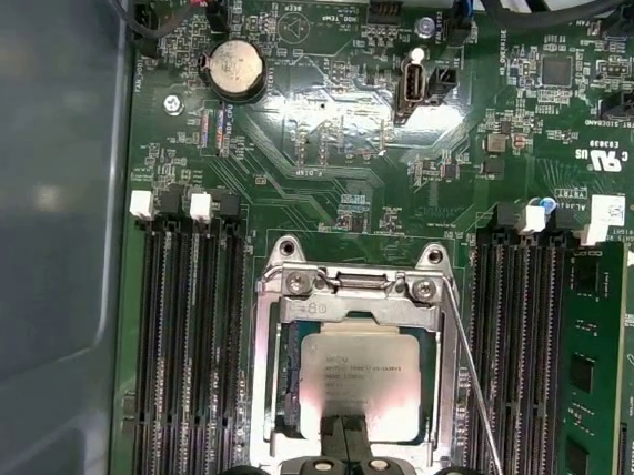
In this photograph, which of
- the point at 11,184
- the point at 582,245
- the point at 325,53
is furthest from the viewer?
the point at 325,53

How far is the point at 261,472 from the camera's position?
0.103 meters

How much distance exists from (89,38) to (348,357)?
0.456 feet

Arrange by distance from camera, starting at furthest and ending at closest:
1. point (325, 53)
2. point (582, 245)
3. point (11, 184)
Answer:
point (325, 53) > point (582, 245) > point (11, 184)

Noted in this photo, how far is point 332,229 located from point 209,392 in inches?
3.04

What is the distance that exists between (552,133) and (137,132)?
0.160 metres

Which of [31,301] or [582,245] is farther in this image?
[582,245]

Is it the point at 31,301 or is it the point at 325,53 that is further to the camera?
the point at 325,53

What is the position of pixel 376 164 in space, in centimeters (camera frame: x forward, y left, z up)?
(17.0, -2.3, 2.8)

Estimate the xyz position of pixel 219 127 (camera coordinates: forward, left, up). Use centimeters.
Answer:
(17.0, 3.7, 4.2)

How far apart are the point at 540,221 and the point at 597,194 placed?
0.127ft

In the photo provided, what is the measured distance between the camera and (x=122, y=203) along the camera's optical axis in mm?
166

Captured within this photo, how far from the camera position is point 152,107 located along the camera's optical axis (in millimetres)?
170

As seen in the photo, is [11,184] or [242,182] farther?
[242,182]

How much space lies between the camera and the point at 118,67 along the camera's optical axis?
16.4 cm

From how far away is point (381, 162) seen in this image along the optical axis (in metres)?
0.170

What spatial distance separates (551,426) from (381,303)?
80 mm

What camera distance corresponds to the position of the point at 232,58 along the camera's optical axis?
16.5cm

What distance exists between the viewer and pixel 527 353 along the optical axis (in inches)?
6.40

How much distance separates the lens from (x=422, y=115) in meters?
0.171

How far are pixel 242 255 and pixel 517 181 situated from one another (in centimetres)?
10.9

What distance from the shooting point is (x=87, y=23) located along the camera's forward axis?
0.468 ft

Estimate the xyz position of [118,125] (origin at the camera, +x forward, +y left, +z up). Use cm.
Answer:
(16.5, 7.4, 4.2)
